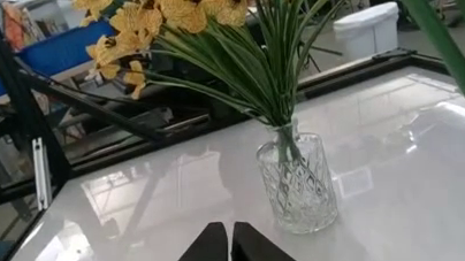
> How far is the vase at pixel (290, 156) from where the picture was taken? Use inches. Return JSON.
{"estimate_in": 13.5}
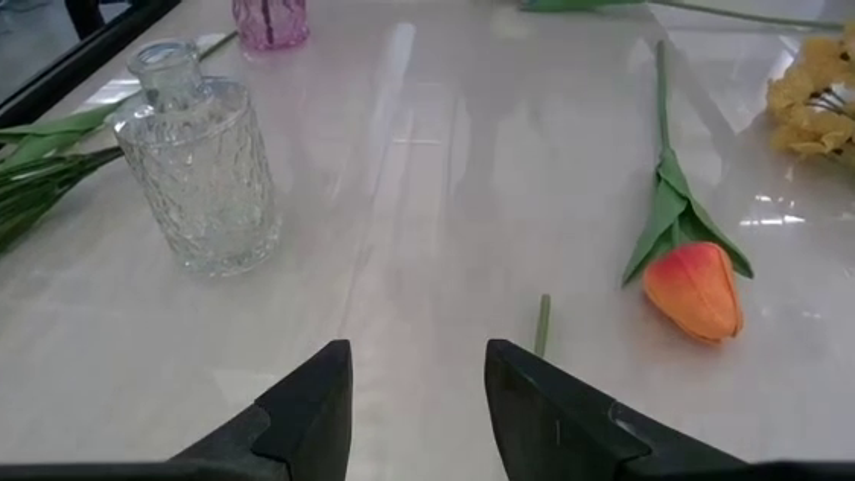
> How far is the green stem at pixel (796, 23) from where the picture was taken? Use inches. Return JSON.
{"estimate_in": 16.7}
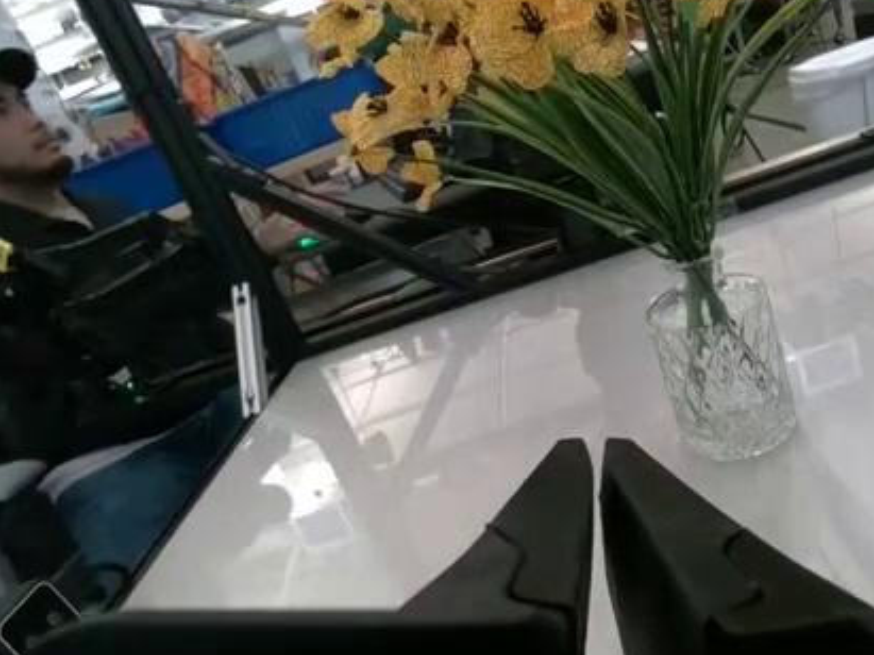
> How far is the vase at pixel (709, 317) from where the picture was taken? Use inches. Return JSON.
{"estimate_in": 13.5}
